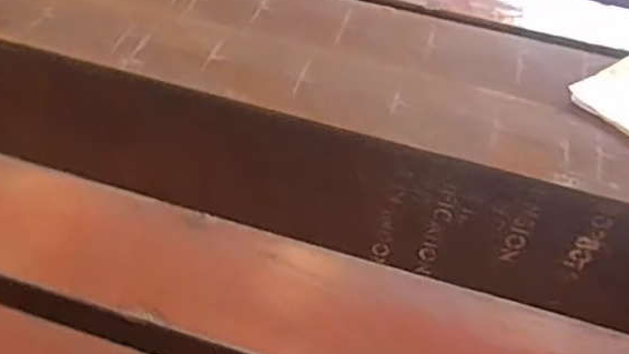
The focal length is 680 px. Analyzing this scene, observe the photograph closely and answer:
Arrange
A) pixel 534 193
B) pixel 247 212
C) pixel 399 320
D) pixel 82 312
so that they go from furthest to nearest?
pixel 247 212 → pixel 534 193 → pixel 399 320 → pixel 82 312

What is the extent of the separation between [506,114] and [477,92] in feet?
0.22

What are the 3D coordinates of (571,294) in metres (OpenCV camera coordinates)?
(0.437, 0.206, 1.228)

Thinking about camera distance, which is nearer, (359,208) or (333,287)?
(333,287)

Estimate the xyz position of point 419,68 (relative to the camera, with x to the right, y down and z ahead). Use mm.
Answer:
(171, -180, 1201)

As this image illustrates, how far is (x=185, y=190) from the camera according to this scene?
127.3cm

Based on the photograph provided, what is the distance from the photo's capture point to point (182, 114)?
1.24 metres

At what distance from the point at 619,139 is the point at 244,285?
2.102 feet

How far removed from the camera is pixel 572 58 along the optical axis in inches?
50.08

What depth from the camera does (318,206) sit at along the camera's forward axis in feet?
4.21

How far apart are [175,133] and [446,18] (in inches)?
20.75

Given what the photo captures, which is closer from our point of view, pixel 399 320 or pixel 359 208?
pixel 399 320

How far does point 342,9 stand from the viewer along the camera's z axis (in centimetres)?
125.3

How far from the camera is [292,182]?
1.28m

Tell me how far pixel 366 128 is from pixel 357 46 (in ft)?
0.75

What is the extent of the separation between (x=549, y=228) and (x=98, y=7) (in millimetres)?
867

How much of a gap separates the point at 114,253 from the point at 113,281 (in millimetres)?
35

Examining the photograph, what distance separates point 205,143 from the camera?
1252mm

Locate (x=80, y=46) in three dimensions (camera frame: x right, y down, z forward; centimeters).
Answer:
(-39.8, -22.2, 113.2)

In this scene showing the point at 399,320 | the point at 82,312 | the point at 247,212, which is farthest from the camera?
the point at 247,212

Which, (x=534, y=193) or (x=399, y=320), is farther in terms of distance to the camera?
(x=534, y=193)

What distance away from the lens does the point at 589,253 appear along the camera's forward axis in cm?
118.8

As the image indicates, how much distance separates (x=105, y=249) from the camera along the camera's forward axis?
822 mm
